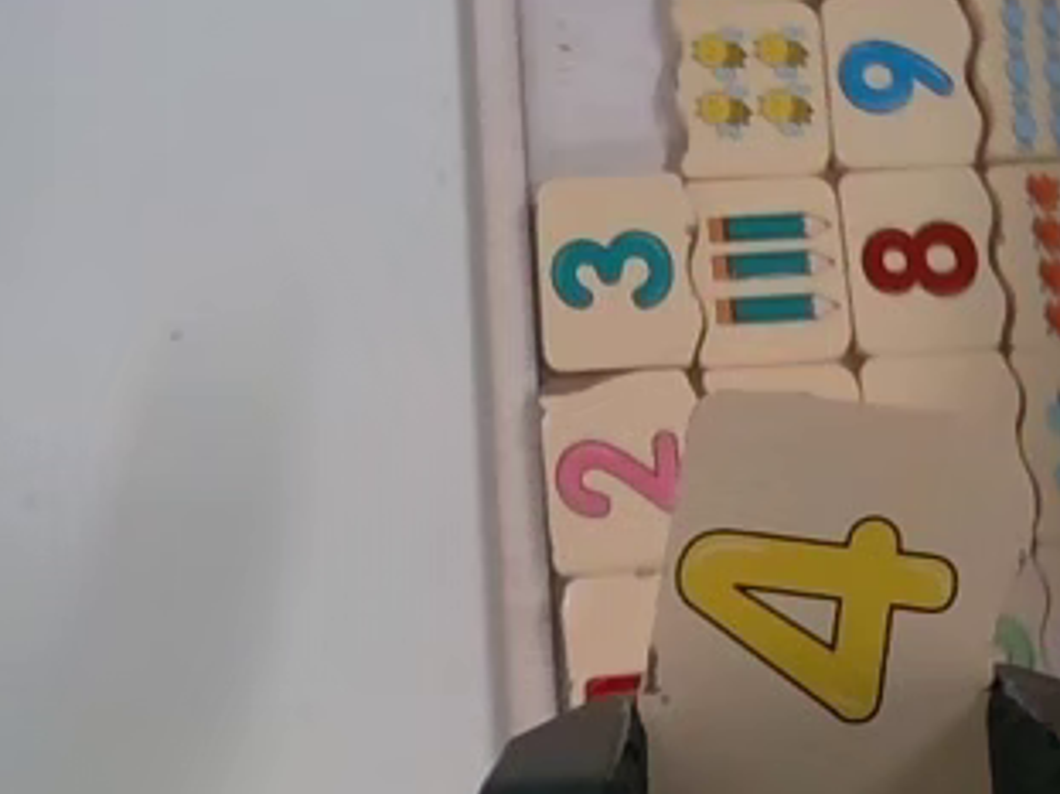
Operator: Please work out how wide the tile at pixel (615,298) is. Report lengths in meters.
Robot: 0.026 meters.
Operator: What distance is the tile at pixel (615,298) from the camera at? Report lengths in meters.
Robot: 0.234 meters.
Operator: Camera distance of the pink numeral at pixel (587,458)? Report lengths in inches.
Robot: 9.0 inches.
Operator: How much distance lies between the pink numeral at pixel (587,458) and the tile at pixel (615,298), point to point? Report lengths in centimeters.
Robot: 2.9 centimeters.
